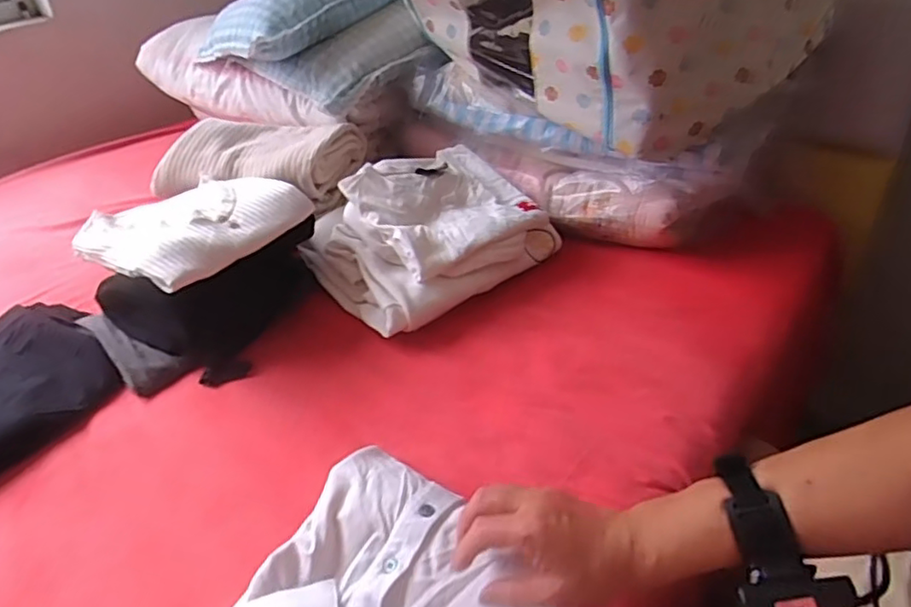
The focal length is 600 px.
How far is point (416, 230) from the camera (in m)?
0.810
